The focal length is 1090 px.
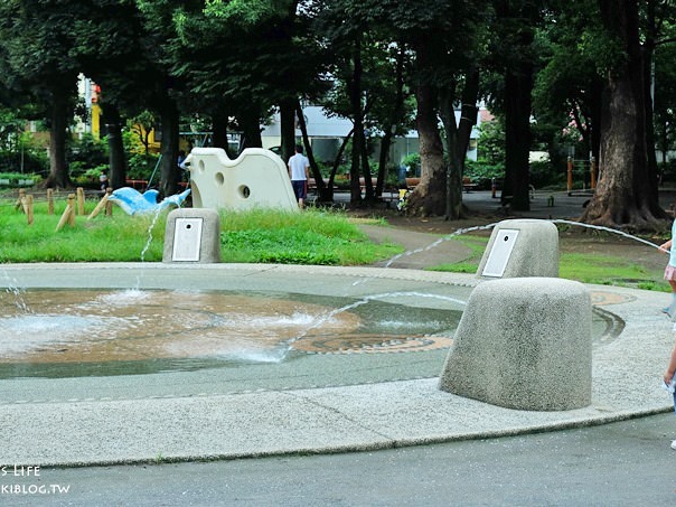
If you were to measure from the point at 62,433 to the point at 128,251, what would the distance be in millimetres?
13627

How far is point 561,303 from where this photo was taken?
24.7 ft

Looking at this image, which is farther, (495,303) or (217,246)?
(217,246)

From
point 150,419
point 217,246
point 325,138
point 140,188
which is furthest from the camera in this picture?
point 325,138

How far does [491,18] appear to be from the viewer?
104 feet

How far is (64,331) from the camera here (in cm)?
1128

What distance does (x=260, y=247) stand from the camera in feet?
68.9

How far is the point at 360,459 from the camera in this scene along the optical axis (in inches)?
250

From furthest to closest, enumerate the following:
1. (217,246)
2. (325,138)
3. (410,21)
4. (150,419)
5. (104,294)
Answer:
(325,138), (410,21), (217,246), (104,294), (150,419)

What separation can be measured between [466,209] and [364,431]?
26373 millimetres

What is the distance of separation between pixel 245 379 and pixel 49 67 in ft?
122

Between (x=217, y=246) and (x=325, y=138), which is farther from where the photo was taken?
(x=325, y=138)

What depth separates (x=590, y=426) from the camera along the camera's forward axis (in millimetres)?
7182

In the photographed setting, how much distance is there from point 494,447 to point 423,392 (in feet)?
4.41

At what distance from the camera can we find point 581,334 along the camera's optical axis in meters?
7.58

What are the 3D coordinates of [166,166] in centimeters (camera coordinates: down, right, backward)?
(-343, -674, -4288)

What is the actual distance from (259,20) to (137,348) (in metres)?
24.5

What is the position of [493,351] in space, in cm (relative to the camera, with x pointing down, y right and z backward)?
(69, 108, -762)

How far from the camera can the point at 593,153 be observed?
171ft

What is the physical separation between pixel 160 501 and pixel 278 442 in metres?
1.16

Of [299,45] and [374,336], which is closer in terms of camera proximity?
[374,336]

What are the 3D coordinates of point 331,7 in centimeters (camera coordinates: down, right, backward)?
(-744, -19, -3306)

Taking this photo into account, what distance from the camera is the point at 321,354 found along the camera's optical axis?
1004 centimetres
